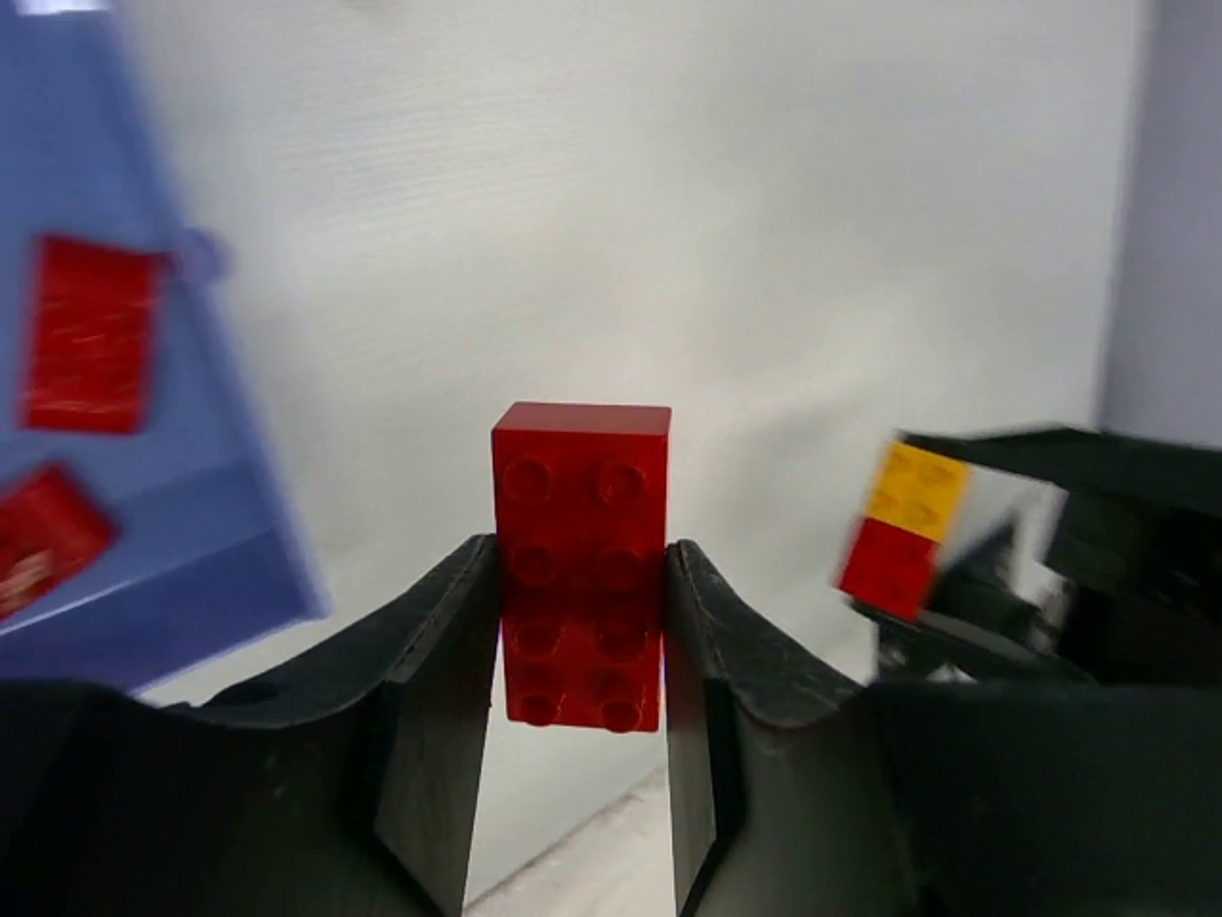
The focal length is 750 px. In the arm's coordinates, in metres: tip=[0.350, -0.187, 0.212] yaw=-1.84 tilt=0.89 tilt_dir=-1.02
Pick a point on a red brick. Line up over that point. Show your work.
Red brick: at (581, 516)
Spot straight below the gripper: (575, 555)
Error right in the picture ≈ -0.007 m
Error up in the picture ≈ 0.013 m
Picture right, in the arm's axes = (cos(yaw), sin(yaw)) = (cos(-1.84), sin(-1.84)) = (-0.266, -0.964)
Picture up, in the arm's axes = (-sin(yaw), cos(yaw)) = (0.964, -0.266)
Move = error right × picture right + error up × picture up = -0.007 × (-0.266, -0.964) + 0.013 × (0.964, -0.266) = (0.014, 0.003) m
Goal = tip + move = (0.350, -0.187) + (0.014, 0.003) = (0.364, -0.184) m
Distance to move = √(0.014² + 0.003²) = 0.014 m
Lined up to begin with (within 0.02 m)? 0.014 < 0.02, so yes
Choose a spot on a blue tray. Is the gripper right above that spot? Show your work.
Blue tray: at (172, 554)
Spot straight below the gripper: (575, 555)
Error right in the picture ≈ -0.045 m
Error up in the picture ≈ -0.048 m
Picture right, in the arm's axes = (cos(yaw), sin(yaw)) = (cos(-1.84), sin(-1.84)) = (-0.266, -0.964)
Picture up, in the arm's axes = (-sin(yaw), cos(yaw)) = (0.964, -0.266)
Move = error right × picture right + error up × picture up = -0.045 × (-0.266, -0.964) + (-0.048) × (0.964, -0.266) = (-0.034, 0.056) m
Goal = tip + move = (0.350, -0.187) + (-0.034, 0.056) = (0.316, -0.131) m
Distance to move = √((-0.034)² + 0.056²) = 0.066 m
Lined up (within 0.02 m)? 0.066 ≥ 0.02, so no
